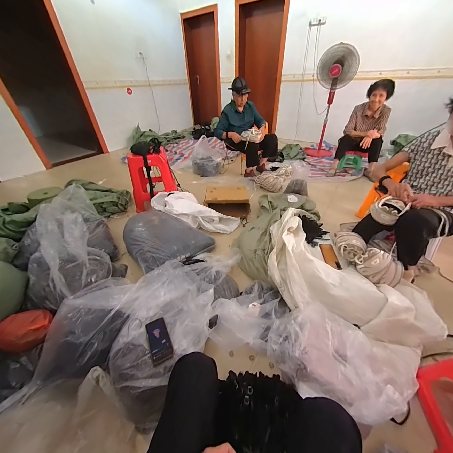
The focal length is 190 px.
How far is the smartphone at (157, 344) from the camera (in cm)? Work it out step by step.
Opposite edges: (152, 320), (164, 362)
Physical size across the view ≈ 16.0 cm
Size in the image = √((164 − 152)² + (362 − 320)²) = 44 px
Distance = focal length × physical size ÷ size in the image = 190 × 16.0 ÷ 44 = 69.1 cm
